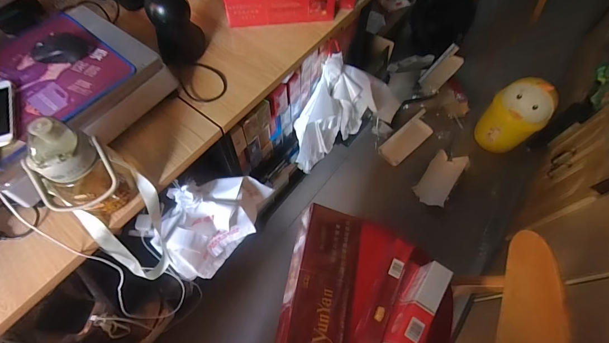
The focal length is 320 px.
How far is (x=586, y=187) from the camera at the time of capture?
3.384 ft

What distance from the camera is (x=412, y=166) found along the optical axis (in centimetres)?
157.4

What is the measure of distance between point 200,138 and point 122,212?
19.9 centimetres

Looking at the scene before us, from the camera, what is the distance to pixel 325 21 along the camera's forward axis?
0.84 m

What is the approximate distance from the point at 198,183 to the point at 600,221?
3.513 feet

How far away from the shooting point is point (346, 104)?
3.474 ft

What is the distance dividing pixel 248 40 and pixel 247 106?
0.22 m

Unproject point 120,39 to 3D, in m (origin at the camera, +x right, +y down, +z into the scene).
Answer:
(-0.368, -0.265, 0.638)

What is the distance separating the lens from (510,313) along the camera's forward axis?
615 millimetres

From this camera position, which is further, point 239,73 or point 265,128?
point 265,128

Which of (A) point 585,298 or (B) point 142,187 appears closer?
(B) point 142,187

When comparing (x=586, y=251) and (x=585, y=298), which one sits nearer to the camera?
(x=585, y=298)

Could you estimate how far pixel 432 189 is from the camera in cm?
149.2

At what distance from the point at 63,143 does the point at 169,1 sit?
1.273ft

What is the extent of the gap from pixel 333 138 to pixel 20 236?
95.0 cm

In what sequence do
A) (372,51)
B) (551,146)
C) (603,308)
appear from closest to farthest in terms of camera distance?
(603,308) → (372,51) → (551,146)

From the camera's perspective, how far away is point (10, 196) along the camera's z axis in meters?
0.53

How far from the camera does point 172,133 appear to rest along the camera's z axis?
2.173 feet

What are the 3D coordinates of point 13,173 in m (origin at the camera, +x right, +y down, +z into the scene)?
(-0.479, 0.003, 0.523)

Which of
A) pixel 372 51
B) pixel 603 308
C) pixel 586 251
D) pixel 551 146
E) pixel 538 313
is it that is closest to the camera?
pixel 538 313

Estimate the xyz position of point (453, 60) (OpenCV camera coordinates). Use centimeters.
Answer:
(83.6, -62.3, 178.0)

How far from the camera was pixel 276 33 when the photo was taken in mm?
828

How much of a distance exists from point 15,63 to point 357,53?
0.92m
